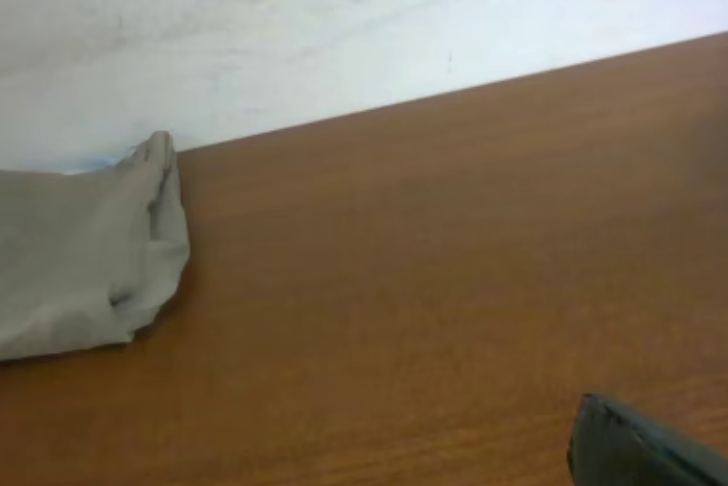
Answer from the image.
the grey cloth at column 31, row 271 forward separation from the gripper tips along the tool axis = 0.321m
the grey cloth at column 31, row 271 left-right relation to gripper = left
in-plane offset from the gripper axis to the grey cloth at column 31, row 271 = 0.180m left and 0.172m down
